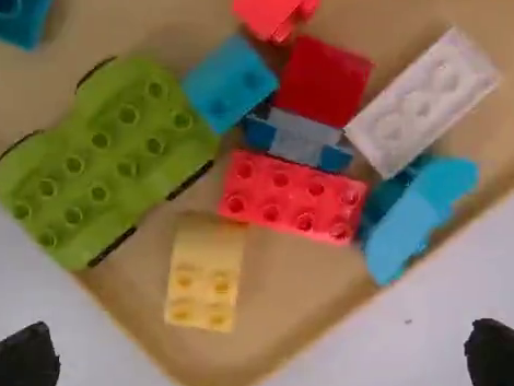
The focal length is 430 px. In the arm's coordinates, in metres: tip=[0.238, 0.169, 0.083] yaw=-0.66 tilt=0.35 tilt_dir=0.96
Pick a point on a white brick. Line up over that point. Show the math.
White brick: pixel (423, 104)
Spot straight below the gripper: (266, 236)
Offset right in the image ≈ 0.069 m
Offset up in the image ≈ 0.061 m
Image right, in the arm's axes = (cos(yaw), sin(yaw)) = (cos(-0.66), sin(-0.66)) = (0.790, -0.613)
Image up, in the arm's axes = (-sin(yaw), cos(yaw)) = (0.613, 0.790)
Move = offset right · image right + offset up · image up = 0.069 · (0.790, -0.613) + 0.061 · (0.613, 0.790) = (0.092, 0.006) m
Target = tip + move = (0.238, 0.169) + (0.092, 0.006) = (0.330, 0.175) m
Length of the move = √(0.092² + 0.006²) = 0.092 m
Lined up already (within 0.02 m)? 0.092 ≥ 0.02, so no
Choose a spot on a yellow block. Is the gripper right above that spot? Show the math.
Yellow block: pixel (205, 279)
Spot straight below the gripper: (266, 236)
Offset right in the image ≈ -0.028 m
Offset up in the image ≈ -0.016 m
Image right, in the arm's axes = (cos(yaw), sin(yaw)) = (cos(-0.66), sin(-0.66)) = (0.790, -0.613)
Image up, in the arm's axes = (-sin(yaw), cos(yaw)) = (0.613, 0.790)
Move = offset right · image right + offset up · image up = -0.028 · (0.790, -0.613) + (-0.016) · (0.613, 0.790) = (-0.032, 0.005) m
Target = tip + move = (0.238, 0.169) + (-0.032, 0.005) = (0.206, 0.174) m
Length of the move = √((-0.032)² + 0.005²) = 0.032 m
Lined up (within 0.02 m)? 0.032 ≥ 0.02, so no
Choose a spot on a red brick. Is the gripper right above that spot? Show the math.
Red brick: pixel (292, 199)
Spot straight below the gripper: (266, 236)
Offset right in the image ≈ 0.012 m
Offset up in the image ≈ 0.020 m
Image right, in the arm's axes = (cos(yaw), sin(yaw)) = (cos(-0.66), sin(-0.66)) = (0.790, -0.613)
Image up, in the arm's axes = (-sin(yaw), cos(yaw)) = (0.613, 0.790)
Move = offset right · image right + offset up · image up = 0.012 · (0.790, -0.613) + 0.020 · (0.613, 0.790) = (0.022, 0.008) m
Target = tip + move = (0.238, 0.169) + (0.022, 0.008) = (0.260, 0.177) m
Length of the move = √(0.022² + 0.008²) = 0.023 m
Lined up (within 0.02 m)? 0.023 ≥ 0.02, so no
